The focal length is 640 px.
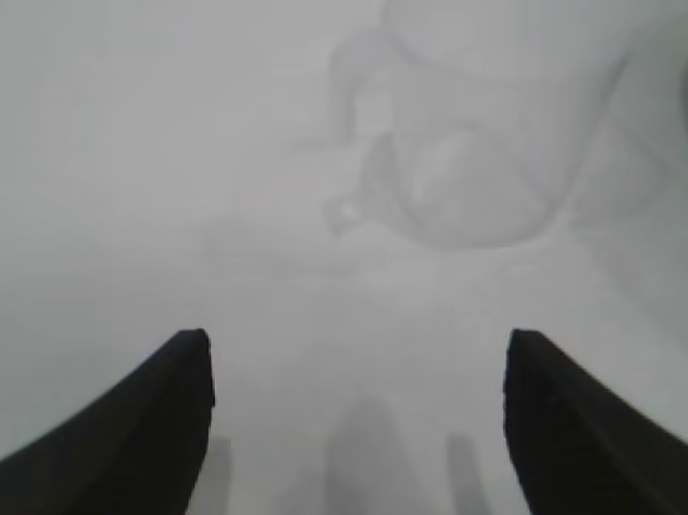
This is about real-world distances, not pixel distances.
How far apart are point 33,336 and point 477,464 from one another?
0.455ft

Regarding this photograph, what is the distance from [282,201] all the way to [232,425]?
0.084m

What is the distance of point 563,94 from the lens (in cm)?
26.1

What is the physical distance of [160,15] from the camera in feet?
1.017

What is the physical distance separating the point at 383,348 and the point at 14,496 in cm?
13.3

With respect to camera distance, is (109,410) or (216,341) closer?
(109,410)

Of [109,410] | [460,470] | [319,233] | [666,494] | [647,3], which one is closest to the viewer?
[666,494]

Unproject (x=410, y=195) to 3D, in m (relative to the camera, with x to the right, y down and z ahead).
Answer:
(0.024, -0.022, 0.230)

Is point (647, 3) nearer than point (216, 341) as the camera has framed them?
No

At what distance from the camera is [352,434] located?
0.180 metres

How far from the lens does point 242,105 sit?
0.266 m

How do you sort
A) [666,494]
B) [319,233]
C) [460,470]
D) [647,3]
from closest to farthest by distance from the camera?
1. [666,494]
2. [460,470]
3. [319,233]
4. [647,3]

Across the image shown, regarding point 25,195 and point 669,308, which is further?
point 25,195

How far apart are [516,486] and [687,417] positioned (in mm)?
52

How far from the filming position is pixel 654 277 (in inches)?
8.06

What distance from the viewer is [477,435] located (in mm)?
178

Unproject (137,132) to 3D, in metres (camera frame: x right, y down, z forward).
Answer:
(-0.082, -0.050, 0.259)

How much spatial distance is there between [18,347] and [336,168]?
0.395 ft

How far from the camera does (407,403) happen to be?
184mm

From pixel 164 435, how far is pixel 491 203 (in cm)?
15.6

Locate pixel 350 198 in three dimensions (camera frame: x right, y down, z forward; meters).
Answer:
(0.002, -0.021, 0.231)

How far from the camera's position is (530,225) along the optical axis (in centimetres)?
22.0

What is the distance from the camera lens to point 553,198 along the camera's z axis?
0.227 metres
